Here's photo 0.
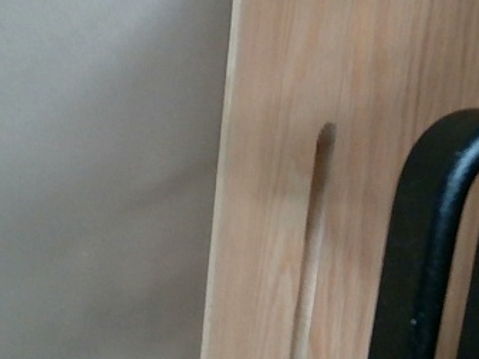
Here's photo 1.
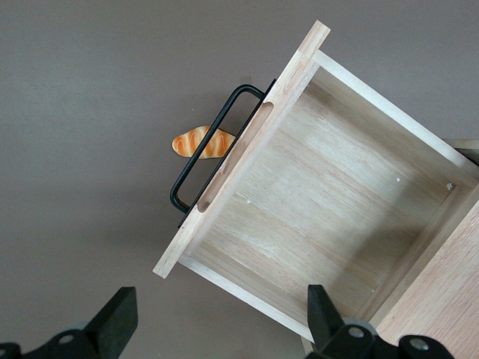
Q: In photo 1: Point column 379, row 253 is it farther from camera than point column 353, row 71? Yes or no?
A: No.
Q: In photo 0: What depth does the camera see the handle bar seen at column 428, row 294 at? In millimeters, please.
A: ~98 mm.
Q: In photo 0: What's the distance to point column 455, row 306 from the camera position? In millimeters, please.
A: ~135 mm.
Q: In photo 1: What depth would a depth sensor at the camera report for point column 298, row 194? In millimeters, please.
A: ~408 mm.
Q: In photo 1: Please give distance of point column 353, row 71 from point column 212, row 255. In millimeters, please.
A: ~482 mm.
